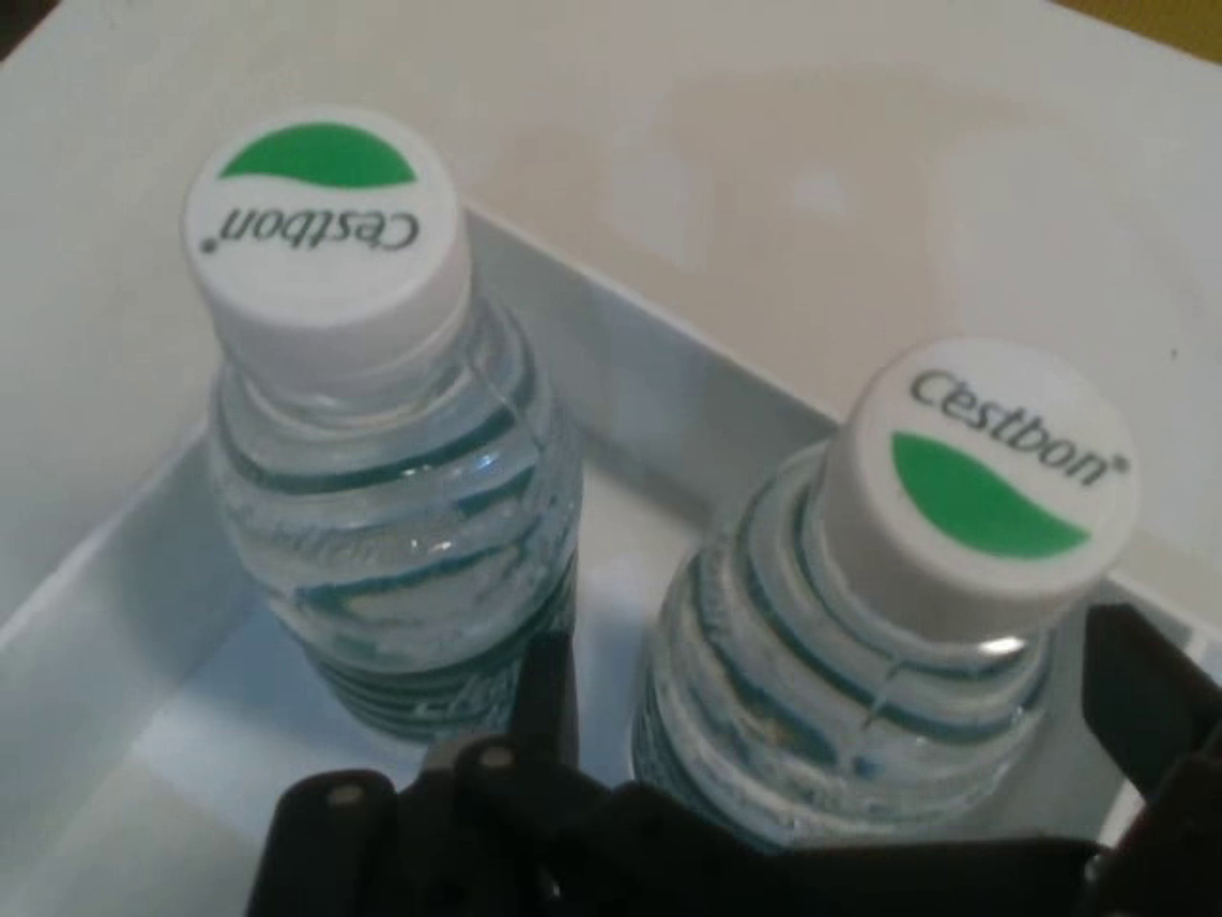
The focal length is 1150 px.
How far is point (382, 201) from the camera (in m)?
0.14
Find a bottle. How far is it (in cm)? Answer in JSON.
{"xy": [396, 463], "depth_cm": 16.7}
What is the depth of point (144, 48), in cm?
40.2
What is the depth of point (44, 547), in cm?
32.2
